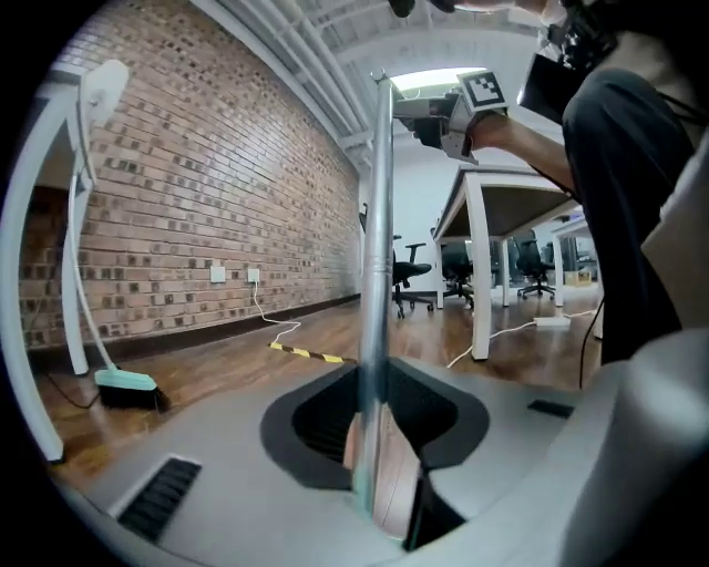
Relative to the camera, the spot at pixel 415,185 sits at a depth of 233.9 cm.
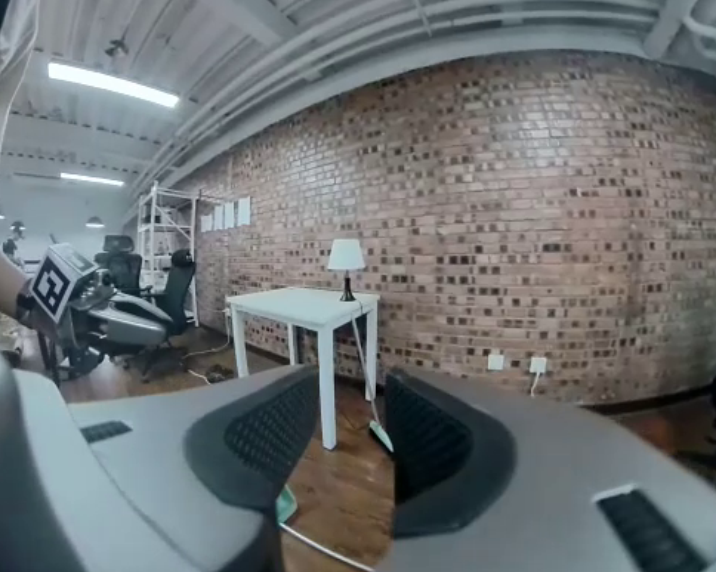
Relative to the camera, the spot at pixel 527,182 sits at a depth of 93.8 cm.
